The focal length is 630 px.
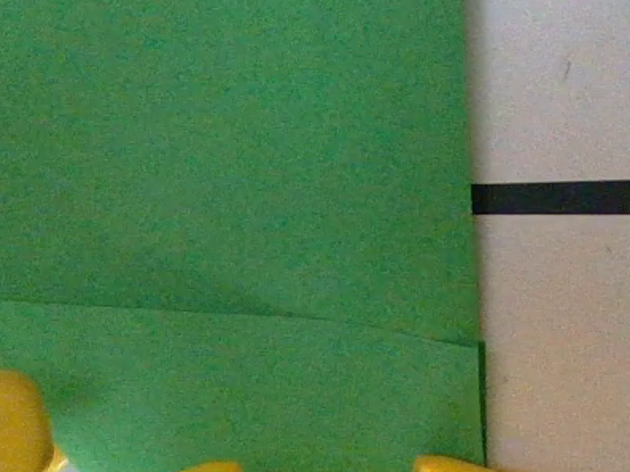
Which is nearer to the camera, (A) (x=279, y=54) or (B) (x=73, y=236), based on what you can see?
(A) (x=279, y=54)

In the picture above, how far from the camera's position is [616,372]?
2.97 inches

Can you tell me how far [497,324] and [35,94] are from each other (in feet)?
0.344

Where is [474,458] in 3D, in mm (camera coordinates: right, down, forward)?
(22, 31, 87)

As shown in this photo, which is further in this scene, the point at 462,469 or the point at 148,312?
the point at 148,312

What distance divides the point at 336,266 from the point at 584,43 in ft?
0.147

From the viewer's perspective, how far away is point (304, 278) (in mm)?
100

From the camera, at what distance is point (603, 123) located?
0.073 m

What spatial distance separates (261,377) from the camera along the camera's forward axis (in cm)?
10.5

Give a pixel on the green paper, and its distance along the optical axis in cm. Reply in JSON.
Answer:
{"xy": [220, 112], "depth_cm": 10.6}

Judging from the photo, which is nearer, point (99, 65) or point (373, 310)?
point (373, 310)

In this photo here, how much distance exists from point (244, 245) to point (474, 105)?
0.044 metres

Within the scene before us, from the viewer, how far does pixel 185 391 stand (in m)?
0.114

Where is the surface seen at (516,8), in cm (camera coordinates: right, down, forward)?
(2.5, -2.8, 7.8)

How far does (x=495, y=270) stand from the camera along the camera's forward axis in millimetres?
83

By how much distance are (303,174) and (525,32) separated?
0.038 meters

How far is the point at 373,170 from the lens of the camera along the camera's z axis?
3.58 inches

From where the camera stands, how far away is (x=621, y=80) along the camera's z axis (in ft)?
0.235
